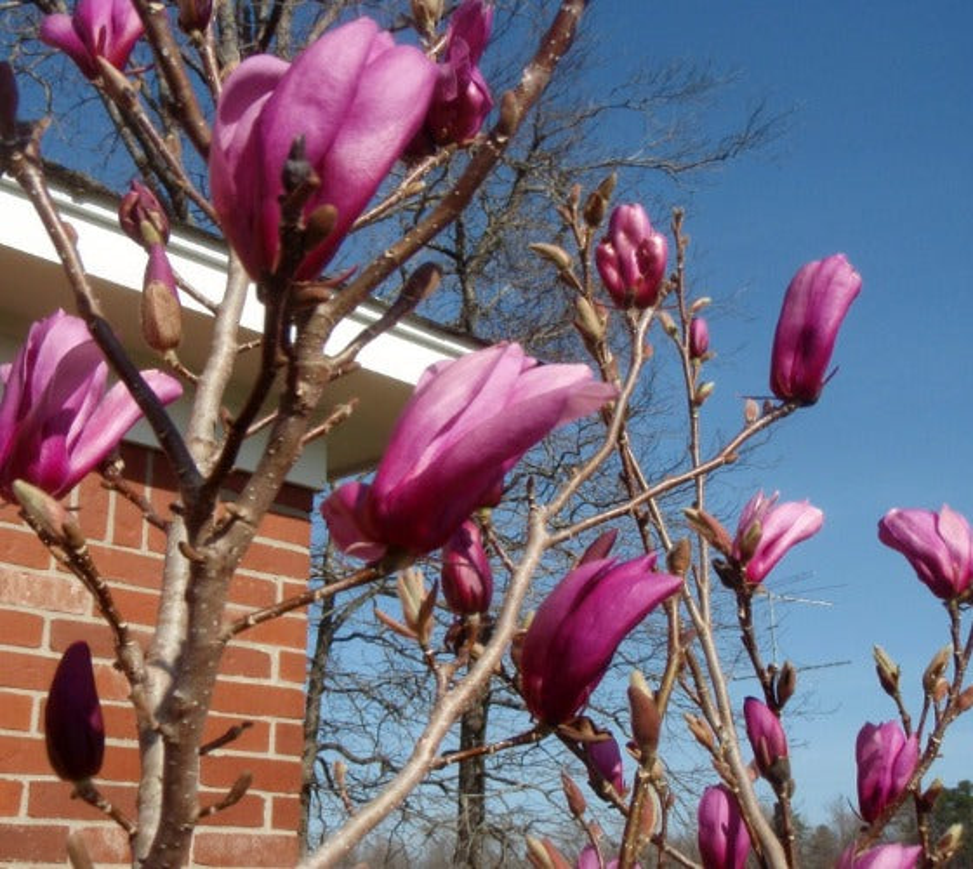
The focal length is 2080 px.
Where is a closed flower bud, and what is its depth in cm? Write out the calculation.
Position in the image: (586, 631)
Opposite edges: (527, 706), (645, 557)
Size in pixels = sqrt((645 - 527)**2 + (706 - 557)**2) = 190 px
Real size ~ 7.5 cm
Distance from the camera = focal length * real size / size in pixels = 2080 * 7.5 / 190 = 82.1 cm
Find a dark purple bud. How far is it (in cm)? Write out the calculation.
Position in the image: (73, 718)
Opposite edges: (73, 643), (75, 781)
Size in pixels = sqrt((75 - 73)**2 + (781 - 643)**2) = 138 px
Real size ~ 5.3 cm
Distance from the camera = focal length * real size / size in pixels = 2080 * 5.3 / 138 = 79.9 cm
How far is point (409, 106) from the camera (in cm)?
68.8
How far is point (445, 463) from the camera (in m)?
0.708
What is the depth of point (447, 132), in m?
0.933
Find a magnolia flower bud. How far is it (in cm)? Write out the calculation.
Position in the image: (160, 303)
Opposite edges: (157, 245), (164, 351)
Size in pixels = sqrt((164 - 157)**2 + (351 - 245)**2) = 106 px
Real size ~ 4.2 cm
Distance from the camera = focal length * real size / size in pixels = 2080 * 4.2 / 106 = 82.4 cm
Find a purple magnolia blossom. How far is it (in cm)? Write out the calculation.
Position in the image: (457, 449)
Opposite edges: (339, 546), (586, 365)
Size in pixels = sqrt((586 - 339)**2 + (546 - 365)**2) = 306 px
Real size ~ 10.6 cm
Distance from the camera = focal length * real size / size in pixels = 2080 * 10.6 / 306 = 72.1 cm
